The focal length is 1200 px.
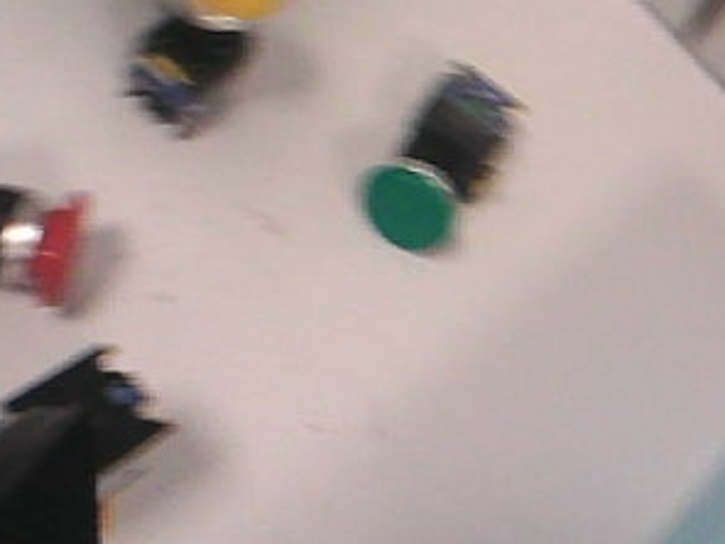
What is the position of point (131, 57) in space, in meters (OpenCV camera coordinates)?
(-0.088, -0.082, 0.467)

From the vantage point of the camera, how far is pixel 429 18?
1.758 feet

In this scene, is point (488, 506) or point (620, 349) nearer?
point (488, 506)

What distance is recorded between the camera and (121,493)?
1.285 ft

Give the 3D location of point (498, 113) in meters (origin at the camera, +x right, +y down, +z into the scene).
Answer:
(0.055, -0.064, 0.483)

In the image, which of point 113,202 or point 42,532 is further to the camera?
point 113,202

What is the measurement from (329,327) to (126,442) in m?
0.138

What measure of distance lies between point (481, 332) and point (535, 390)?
31mm

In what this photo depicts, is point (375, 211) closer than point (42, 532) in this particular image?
No

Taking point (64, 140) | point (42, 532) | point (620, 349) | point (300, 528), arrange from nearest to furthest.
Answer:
point (42, 532) < point (300, 528) < point (64, 140) < point (620, 349)

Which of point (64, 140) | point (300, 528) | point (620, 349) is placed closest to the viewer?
point (300, 528)

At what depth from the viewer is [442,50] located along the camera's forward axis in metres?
0.529

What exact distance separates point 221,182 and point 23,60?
0.083 meters

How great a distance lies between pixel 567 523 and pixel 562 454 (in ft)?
0.085

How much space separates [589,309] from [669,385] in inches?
1.78

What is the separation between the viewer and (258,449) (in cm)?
41.4

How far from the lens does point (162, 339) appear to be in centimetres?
41.9

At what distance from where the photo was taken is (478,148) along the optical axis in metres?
0.471

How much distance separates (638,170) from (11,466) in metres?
0.466

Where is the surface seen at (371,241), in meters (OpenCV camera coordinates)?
(0.003, -0.012, 0.468)

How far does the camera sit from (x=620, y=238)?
0.514 metres

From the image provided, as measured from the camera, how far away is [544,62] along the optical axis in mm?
548

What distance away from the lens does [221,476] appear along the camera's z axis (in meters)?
0.405
